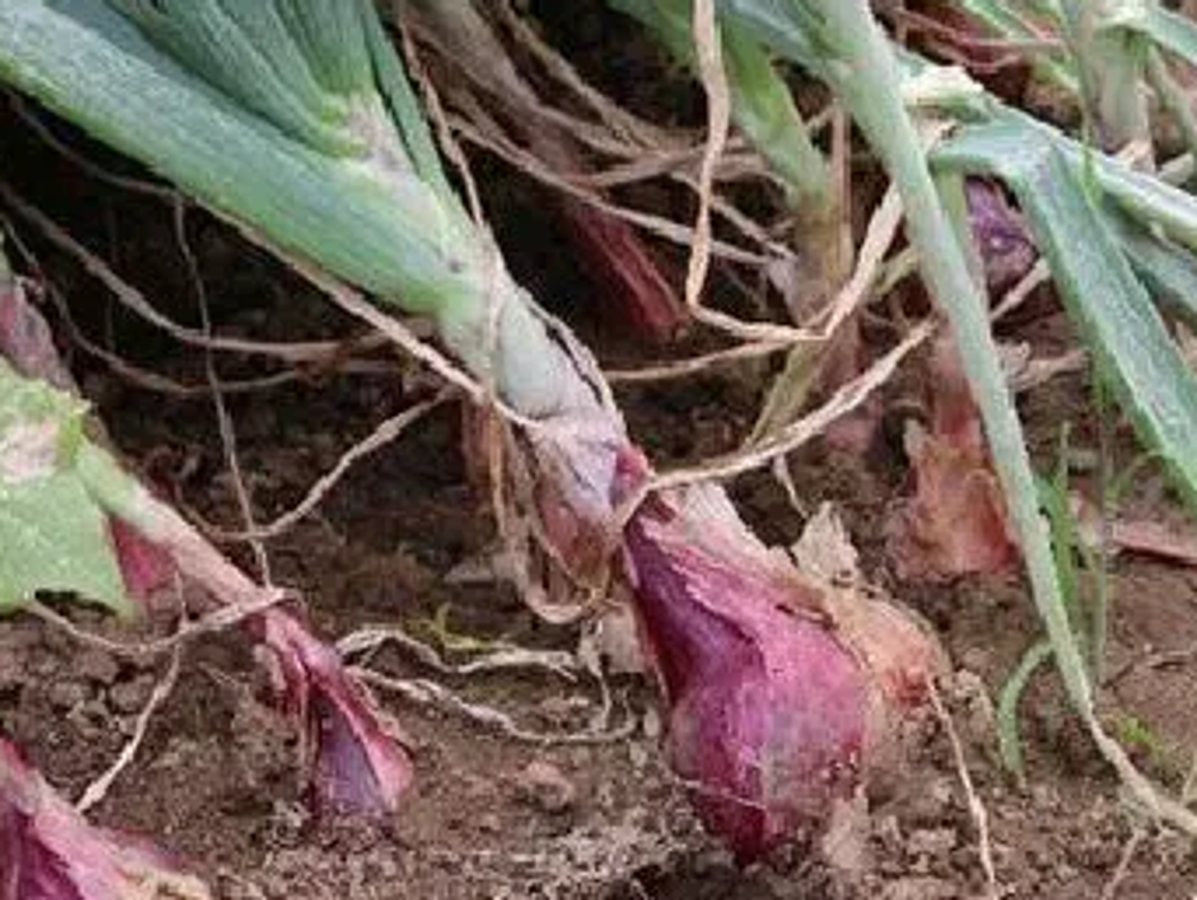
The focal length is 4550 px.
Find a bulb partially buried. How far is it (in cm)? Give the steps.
Location: (764, 674)
Edge pixels: (666, 495), (834, 803)
Span in the image = √((834 − 666)² + (803 − 495)²) = 351 px
Physical span ≈ 7.7 cm
Distance = focal length × physical span / span in the image = 4550 × 7.7 / 351 = 99.8 cm
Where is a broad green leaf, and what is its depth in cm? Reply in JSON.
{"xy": [1188, 414], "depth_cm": 98.5}
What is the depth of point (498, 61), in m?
1.142
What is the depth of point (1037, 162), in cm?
99.5
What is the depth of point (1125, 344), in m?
0.985
